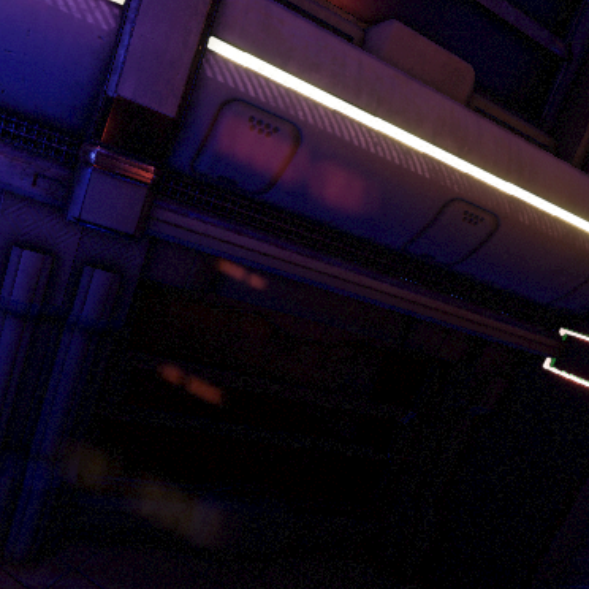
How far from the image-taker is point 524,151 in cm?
446

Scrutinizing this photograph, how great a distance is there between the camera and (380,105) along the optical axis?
12.0ft

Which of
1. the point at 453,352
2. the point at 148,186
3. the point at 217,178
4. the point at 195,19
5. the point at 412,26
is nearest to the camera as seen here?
the point at 195,19

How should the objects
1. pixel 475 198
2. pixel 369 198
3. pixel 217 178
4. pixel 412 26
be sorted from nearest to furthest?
pixel 217 178, pixel 369 198, pixel 475 198, pixel 412 26

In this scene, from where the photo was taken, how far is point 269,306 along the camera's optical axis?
4884 mm

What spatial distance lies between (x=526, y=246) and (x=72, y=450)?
425 centimetres

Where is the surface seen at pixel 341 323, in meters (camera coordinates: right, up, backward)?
(0.44, -0.31, -5.31)

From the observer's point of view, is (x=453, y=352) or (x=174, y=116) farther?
(x=453, y=352)

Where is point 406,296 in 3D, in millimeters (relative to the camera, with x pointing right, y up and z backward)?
(922, -32, -4582)

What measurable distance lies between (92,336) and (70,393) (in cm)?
52

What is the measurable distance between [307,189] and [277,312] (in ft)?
5.26

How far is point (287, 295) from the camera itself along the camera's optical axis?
494 centimetres

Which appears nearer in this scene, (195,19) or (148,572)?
(195,19)

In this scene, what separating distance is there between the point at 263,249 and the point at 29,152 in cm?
174

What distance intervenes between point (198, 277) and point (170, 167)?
1.16 m

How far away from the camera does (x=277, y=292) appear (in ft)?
16.0

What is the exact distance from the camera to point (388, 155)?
374 centimetres

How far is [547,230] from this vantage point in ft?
15.1

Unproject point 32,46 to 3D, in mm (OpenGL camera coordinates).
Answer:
(-1422, 1335, -2623)

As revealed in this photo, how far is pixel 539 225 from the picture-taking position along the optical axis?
4.56 metres

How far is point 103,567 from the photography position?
4245 mm

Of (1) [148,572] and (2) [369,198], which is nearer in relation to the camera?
(2) [369,198]

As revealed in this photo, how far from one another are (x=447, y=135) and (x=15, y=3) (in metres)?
2.94
